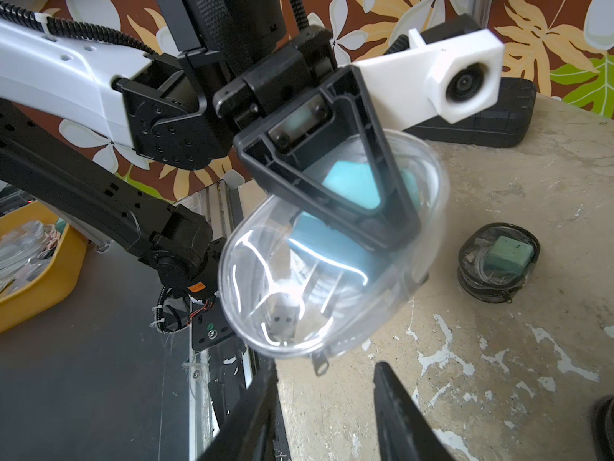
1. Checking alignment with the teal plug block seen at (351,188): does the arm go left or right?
right
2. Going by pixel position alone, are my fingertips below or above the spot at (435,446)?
above
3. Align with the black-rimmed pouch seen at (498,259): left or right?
right
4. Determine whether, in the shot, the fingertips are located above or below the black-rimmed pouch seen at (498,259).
below
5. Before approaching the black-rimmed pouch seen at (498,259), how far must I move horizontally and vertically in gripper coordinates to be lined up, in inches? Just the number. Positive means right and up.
(8.9, -3.7)
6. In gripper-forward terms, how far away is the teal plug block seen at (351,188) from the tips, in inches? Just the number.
1.3
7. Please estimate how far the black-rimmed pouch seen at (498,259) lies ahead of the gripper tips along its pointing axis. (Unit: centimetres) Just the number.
22.4
